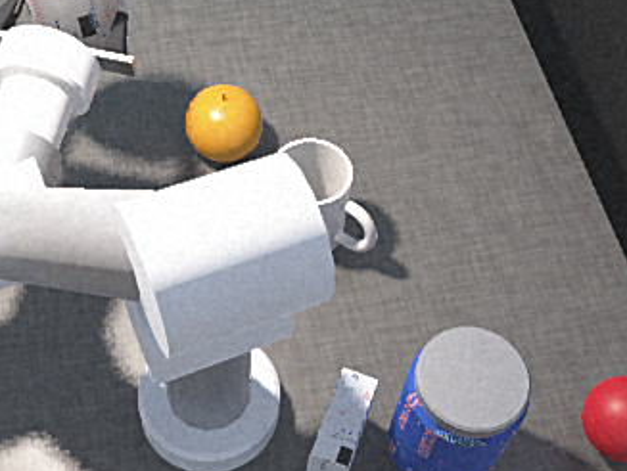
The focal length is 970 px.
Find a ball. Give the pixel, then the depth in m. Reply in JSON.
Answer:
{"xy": [626, 418], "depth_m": 0.726}

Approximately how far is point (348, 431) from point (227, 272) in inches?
10.40

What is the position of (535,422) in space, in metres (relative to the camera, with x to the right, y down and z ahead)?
(0.180, 0.151, 0.787)

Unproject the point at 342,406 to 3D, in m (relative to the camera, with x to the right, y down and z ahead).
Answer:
(0.021, 0.124, 0.702)

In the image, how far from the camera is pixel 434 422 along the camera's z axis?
2.161ft

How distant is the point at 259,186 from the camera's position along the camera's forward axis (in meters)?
0.483

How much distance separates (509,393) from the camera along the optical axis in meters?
0.657

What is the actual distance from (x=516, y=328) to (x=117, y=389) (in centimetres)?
33.8

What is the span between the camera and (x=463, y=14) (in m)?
1.032

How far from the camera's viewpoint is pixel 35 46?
705mm

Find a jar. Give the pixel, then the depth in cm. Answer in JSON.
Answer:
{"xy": [459, 408], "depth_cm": 64.8}

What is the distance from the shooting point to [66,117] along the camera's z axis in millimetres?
723

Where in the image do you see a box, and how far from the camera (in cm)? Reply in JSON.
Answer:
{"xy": [340, 433], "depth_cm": 69.1}

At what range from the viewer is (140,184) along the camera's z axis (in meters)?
0.887

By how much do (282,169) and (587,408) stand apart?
383 millimetres

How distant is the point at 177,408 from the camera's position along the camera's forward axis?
0.715 m
